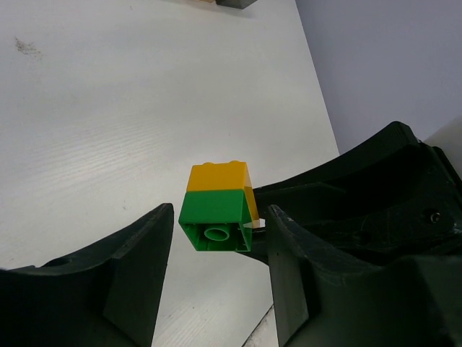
Operator: How far apart are the fingertips and the yellow lego at (219, 176)?
Robot: 0.018 m
Operator: fingers to the green lego at (216, 217) how far
Robot: 0.015 m
